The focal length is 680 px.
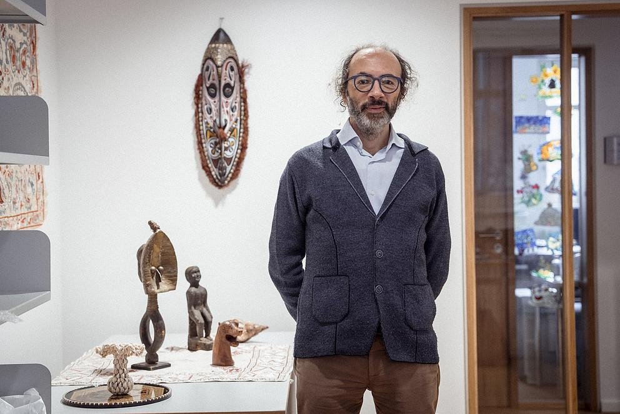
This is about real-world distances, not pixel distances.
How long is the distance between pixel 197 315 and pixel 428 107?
144cm

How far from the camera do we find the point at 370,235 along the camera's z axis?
74.4 inches

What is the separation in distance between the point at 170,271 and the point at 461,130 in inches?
61.3

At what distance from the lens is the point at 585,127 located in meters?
3.23

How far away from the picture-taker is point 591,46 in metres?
3.23

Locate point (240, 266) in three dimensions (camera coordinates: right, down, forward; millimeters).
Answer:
(-330, 284, 3209)

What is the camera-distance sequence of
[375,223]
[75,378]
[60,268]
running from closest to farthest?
[375,223] → [75,378] → [60,268]

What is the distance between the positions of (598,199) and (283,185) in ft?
6.21

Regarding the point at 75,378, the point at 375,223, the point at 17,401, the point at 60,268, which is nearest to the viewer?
the point at 17,401

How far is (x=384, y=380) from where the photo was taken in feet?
6.14

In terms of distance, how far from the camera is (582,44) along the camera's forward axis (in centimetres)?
323

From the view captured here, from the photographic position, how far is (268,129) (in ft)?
10.5

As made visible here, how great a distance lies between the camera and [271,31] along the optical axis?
3176 millimetres

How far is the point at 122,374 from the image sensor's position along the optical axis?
2.04 metres

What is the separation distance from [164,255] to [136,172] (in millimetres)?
894

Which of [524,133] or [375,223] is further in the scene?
[524,133]

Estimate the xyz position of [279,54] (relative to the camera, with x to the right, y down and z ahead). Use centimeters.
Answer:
(-14, -72, 318)

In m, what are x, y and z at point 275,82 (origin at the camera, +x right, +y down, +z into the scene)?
(-0.16, -0.59, 3.19)

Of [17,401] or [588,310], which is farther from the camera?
[588,310]

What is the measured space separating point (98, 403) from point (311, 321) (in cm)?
67

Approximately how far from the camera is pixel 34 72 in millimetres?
2883

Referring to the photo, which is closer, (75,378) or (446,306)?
(75,378)

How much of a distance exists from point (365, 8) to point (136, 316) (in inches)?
71.1
